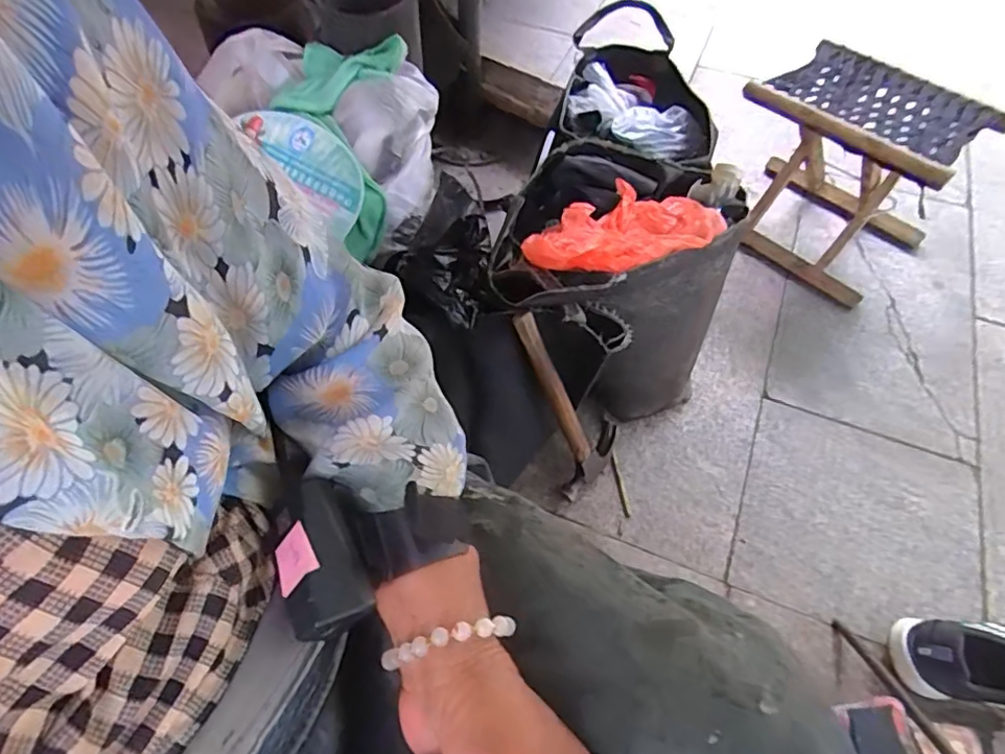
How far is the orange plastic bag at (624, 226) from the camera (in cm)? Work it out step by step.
Opposite edges: (530, 264), (712, 207)
Real size across the view ≈ 23.8 cm
Size in the image = √((712 - 530)² + (264 - 207)²) = 191 px
Focal length ≈ 590 px
Depth = focal length × real size / size in the image = 590 × 23.8 / 191 = 73.5 cm
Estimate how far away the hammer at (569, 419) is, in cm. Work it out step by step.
Opposite edges: (524, 312), (577, 498)
Real size across the view ≈ 24.2 cm
Size in the image = √((577 - 524)² + (498 - 312)²) = 193 px
Depth = focal length × real size / size in the image = 590 × 24.2 / 193 = 74.0 cm
